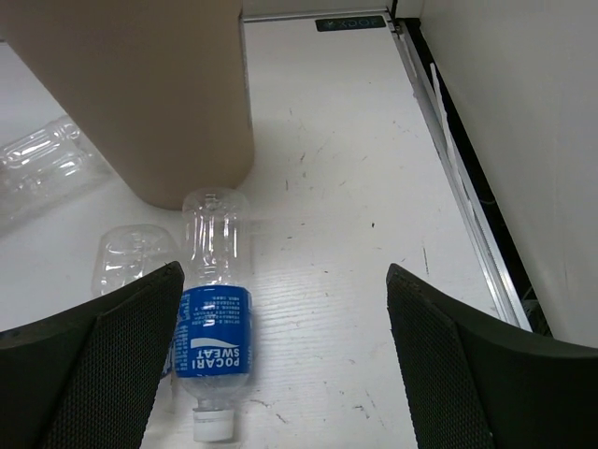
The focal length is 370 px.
left or right of the jaws: the white cap at column 212, row 426 Answer: left
If I wanted my jaws lined up with the blue label at column 212, row 336, how far would I slide sideways? Answer: 6.1 cm to the left
Measured only along the gripper's pointing direction, how far away from the fingertips is the blue label at column 212, row 336? Answer: approximately 3.3 cm
